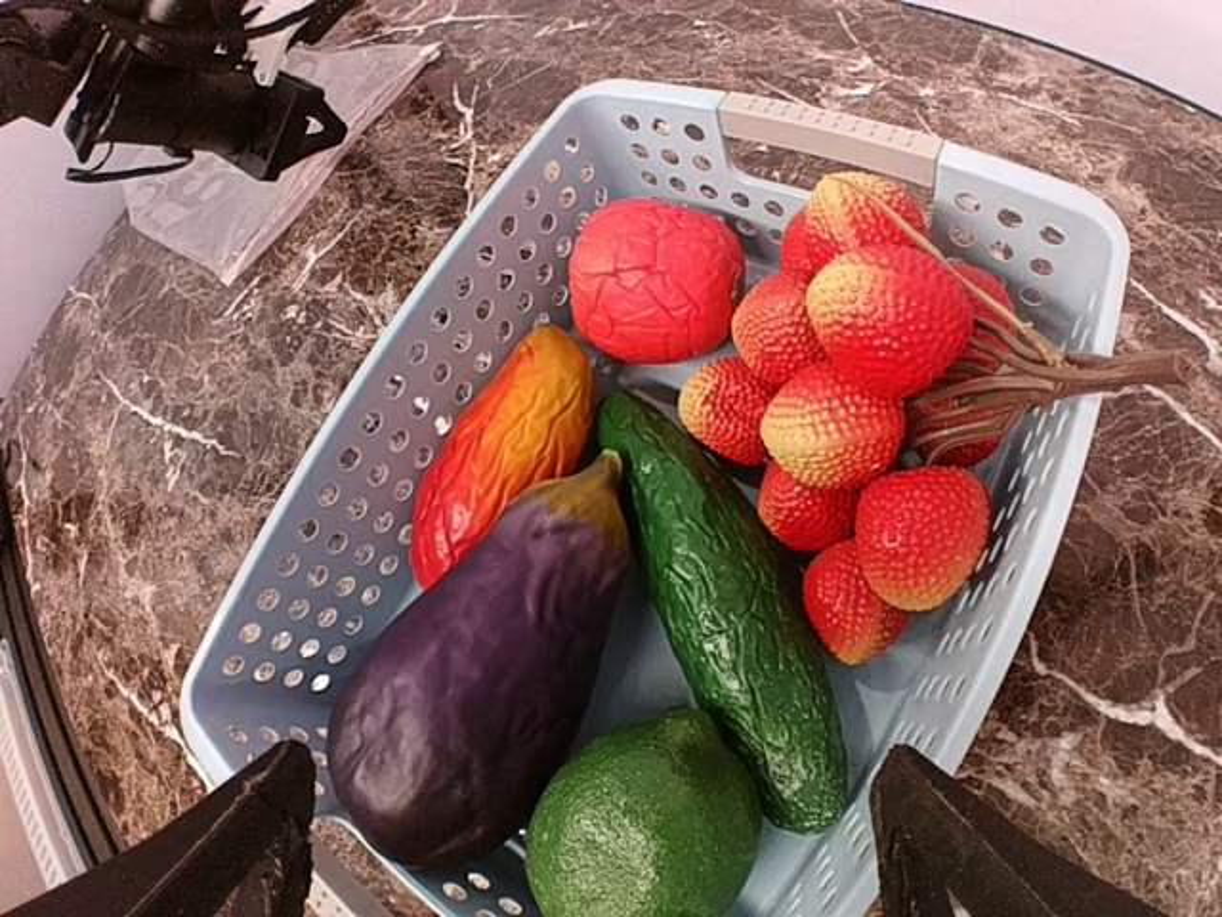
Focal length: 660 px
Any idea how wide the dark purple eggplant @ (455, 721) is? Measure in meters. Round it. It's about 0.06 m across.
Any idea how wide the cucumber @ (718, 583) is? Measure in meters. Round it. It's about 0.04 m across.
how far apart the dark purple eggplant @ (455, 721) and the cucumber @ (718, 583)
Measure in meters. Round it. I'd say 0.09 m.
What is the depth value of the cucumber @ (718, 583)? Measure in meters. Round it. The cucumber @ (718, 583) sits about 0.19 m away.
